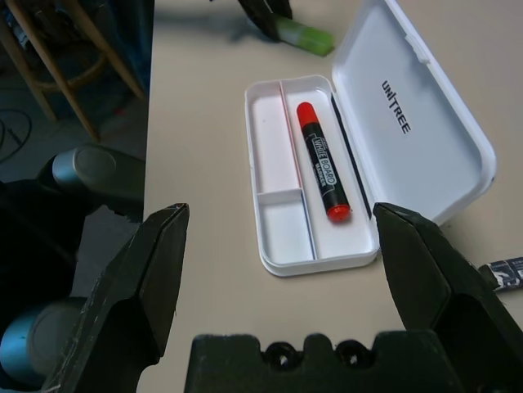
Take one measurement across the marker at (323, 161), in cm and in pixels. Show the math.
Actual size ~ 1.6 cm
Endpoints: (312, 165), (331, 159)
Size in the image = sqrt((331 - 312)**2 + (165 - 159)**2) = 20 px
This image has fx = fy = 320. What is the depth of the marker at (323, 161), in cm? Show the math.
Distance = focal length * actual size / size in the image = 320 * 1.6 / 20 = 25.6 cm
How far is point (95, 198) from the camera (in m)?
0.478
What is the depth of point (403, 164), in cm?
22.2
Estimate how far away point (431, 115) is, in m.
0.202
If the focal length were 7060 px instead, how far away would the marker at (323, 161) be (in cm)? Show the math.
Distance = focal length * actual size / size in the image = 7060 * 1.6 / 20 = 564.8 cm
